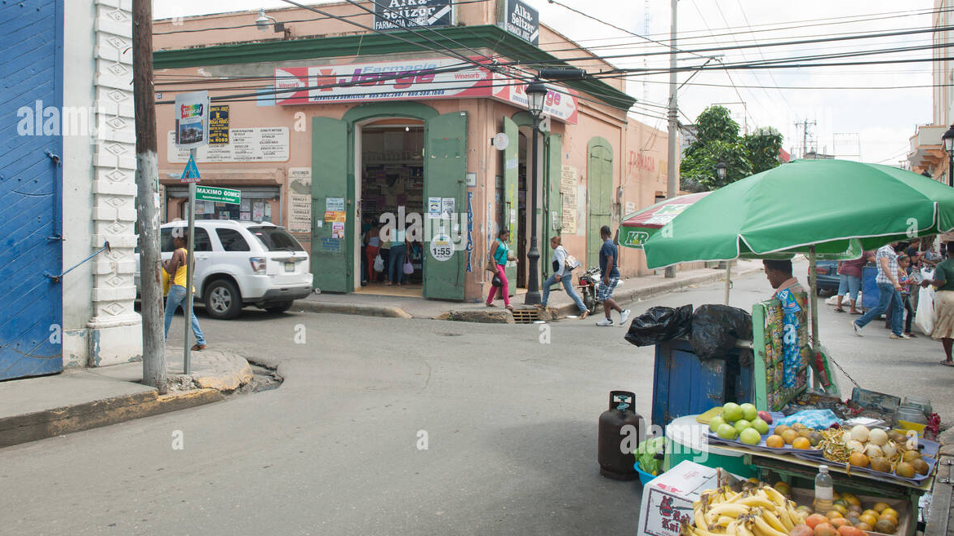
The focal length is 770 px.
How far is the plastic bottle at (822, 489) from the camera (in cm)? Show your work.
Edge pixels: (825, 464), (822, 514)
Actual size ≈ 24.8 cm
Size in the image = sqrt((825 - 822)^2 + (514 - 464)^2) = 50 px
Depth = focal length * actual size / size in the image = 770 * 24.8 / 50 = 381.9 cm
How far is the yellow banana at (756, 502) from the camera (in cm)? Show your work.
Edge pixels: (738, 499), (776, 505)
Actual size ≈ 17.9 cm
Size in the image = sqrt((776 - 738)^2 + (505 - 499)^2) = 38 px
Depth = focal length * actual size / size in the image = 770 * 17.9 / 38 = 362.7 cm
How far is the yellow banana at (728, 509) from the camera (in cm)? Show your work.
Edge pixels: (707, 512), (748, 512)
Actual size ≈ 19.1 cm
Size in the image = 748 - 707 = 41 px
Depth = focal length * actual size / size in the image = 770 * 19.1 / 41 = 358.7 cm
